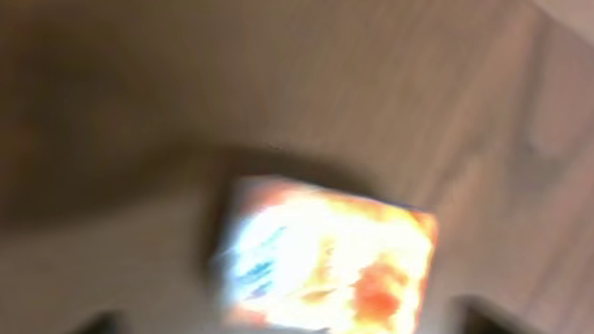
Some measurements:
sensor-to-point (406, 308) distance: 0.167 m
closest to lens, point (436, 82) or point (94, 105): point (94, 105)
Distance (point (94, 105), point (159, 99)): 0.025 m
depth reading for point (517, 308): 0.210 m
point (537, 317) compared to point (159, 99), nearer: point (159, 99)
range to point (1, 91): 0.151 m
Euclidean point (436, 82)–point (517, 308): 0.118 m
